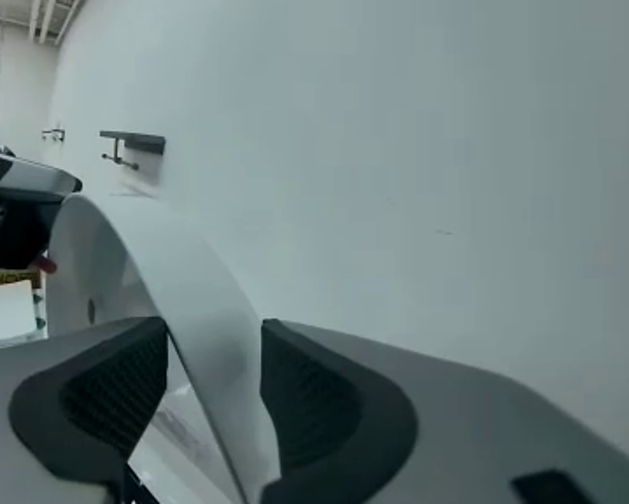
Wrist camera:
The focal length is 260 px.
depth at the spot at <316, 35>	33.6 cm.
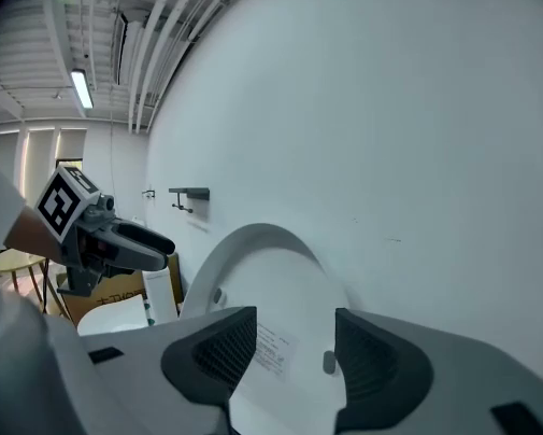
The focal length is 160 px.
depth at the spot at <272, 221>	38.7 cm.
